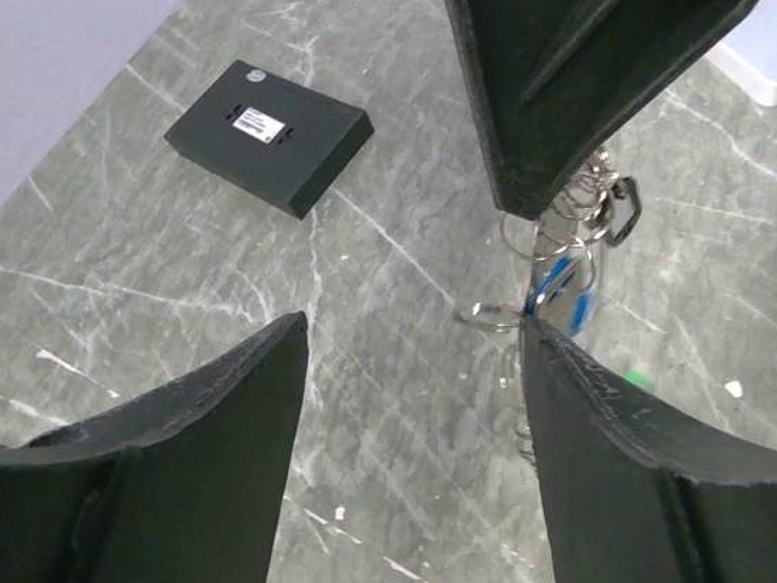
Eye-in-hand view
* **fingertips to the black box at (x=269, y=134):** 39 cm.
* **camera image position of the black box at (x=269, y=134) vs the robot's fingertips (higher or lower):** Higher.
